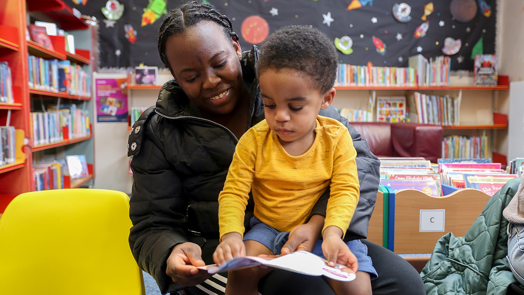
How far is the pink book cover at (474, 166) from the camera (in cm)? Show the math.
Opposite edges: (438, 168), (501, 165)
Physical span ≈ 37.1 cm
Apparent span = √((501 - 438)² + (168 - 165)²) = 63 px
Focal length ≈ 350 px
Distance from the camera = focal length × physical span / apparent span = 350 × 37.1 / 63 = 206.1 cm
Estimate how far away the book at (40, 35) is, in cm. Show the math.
Opposite edges: (28, 25), (53, 50)
Physical span ≈ 30.1 cm
Apparent span = √((53 - 28)² + (50 - 25)²) = 35 px
Distance from the camera = focal length × physical span / apparent span = 350 × 30.1 / 35 = 301.0 cm
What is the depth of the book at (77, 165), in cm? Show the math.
Opposite edges: (75, 155), (79, 177)
Physical span ≈ 26.3 cm
Apparent span = √((79 - 75)² + (177 - 155)²) = 22 px
Distance from the camera = focal length × physical span / apparent span = 350 × 26.3 / 22 = 418.4 cm
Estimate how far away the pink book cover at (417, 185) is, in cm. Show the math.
Opposite edges: (380, 184), (441, 186)
Physical span ≈ 30.0 cm
Apparent span = √((441 - 380)² + (186 - 184)²) = 61 px
Distance from the camera = focal length × physical span / apparent span = 350 × 30.0 / 61 = 172.1 cm
